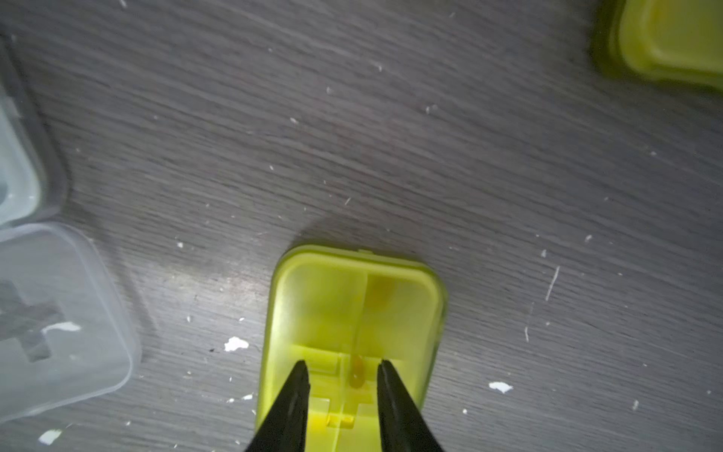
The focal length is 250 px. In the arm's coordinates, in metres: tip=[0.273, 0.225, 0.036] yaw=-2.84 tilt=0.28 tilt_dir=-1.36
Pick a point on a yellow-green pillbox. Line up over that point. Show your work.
Yellow-green pillbox: at (351, 312)
Spot straight below the gripper: (352, 354)
Error right in the image: about -0.001 m
Error up in the image: about 0.017 m
Image right, in the arm's axes = (cos(yaw), sin(yaw)) = (cos(-2.84), sin(-2.84)) = (-0.955, -0.297)
Image up, in the arm's axes = (-sin(yaw), cos(yaw)) = (0.297, -0.955)
Move = error right * image right + error up * image up = -0.001 * (-0.955, -0.297) + 0.017 * (0.297, -0.955) = (0.006, -0.016) m
Goal = tip + move = (0.273, 0.225) + (0.006, -0.016) = (0.279, 0.209) m
Distance to move = sqrt(0.006^2 + (-0.016)^2) = 0.017 m
Lined up before moving (within 0.02 m)? 0.017 < 0.02, so yes
